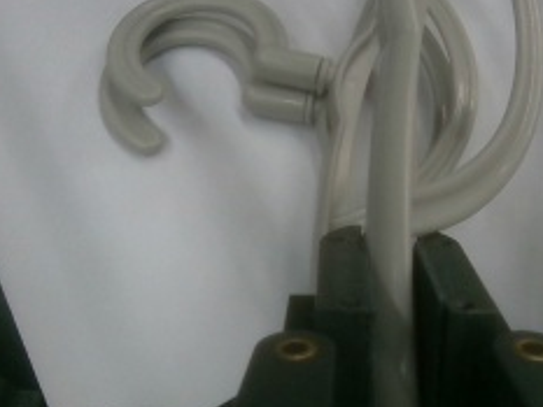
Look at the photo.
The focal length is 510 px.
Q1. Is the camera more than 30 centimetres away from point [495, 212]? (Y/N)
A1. N.

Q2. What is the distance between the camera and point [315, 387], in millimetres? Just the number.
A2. 62

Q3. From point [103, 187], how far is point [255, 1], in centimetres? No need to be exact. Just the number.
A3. 9

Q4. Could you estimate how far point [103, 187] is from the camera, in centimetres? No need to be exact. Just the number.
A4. 19

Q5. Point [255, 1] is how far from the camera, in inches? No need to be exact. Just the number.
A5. 8

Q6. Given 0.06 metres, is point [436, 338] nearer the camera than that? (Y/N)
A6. N.

